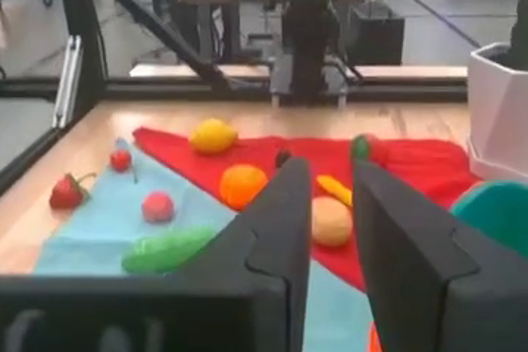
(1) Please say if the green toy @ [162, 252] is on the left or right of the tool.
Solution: Left
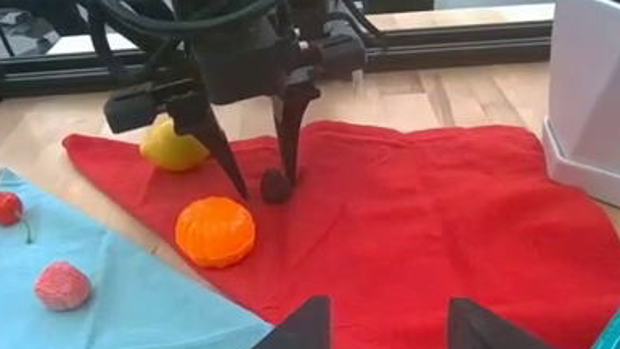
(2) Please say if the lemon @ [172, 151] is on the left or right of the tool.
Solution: Left
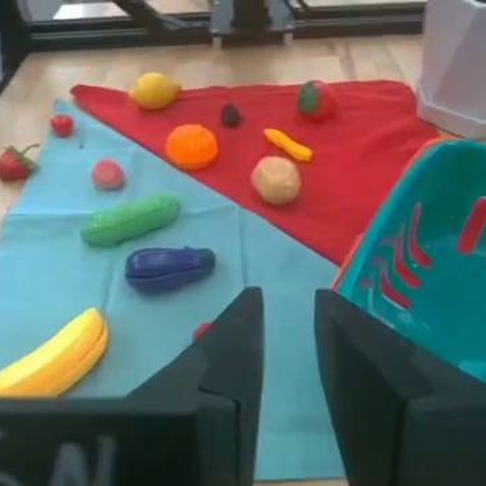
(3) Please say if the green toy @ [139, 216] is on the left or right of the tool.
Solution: Left
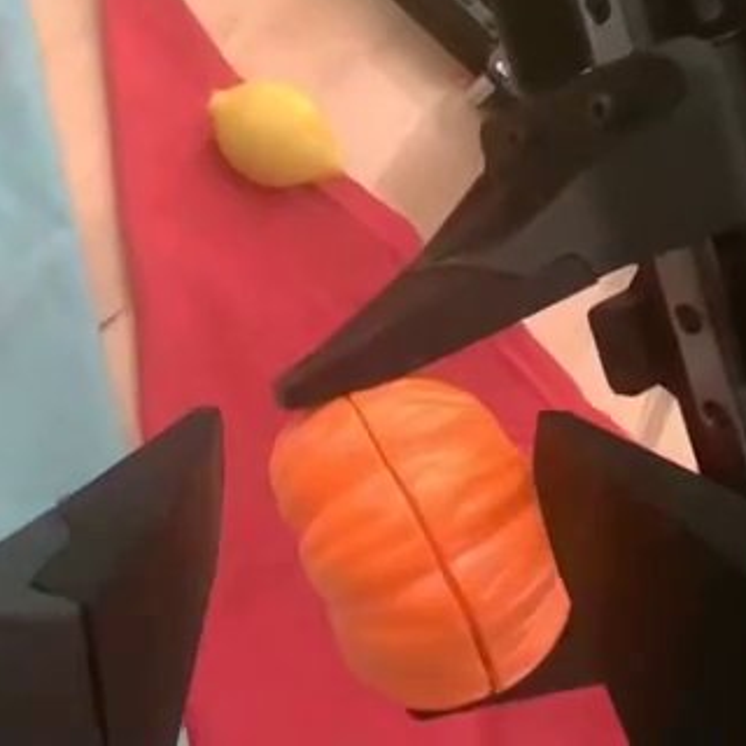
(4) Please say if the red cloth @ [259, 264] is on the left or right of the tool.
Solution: Left
